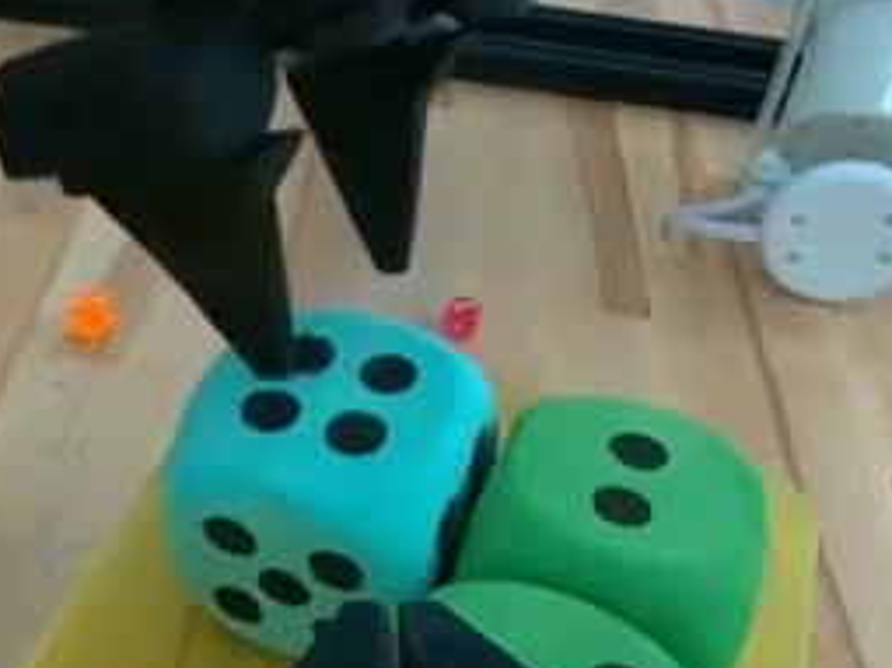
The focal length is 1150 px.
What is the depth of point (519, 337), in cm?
49.5
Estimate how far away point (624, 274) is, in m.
0.537
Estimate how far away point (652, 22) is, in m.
0.693
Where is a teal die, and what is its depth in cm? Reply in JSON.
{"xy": [327, 459], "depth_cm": 30.7}
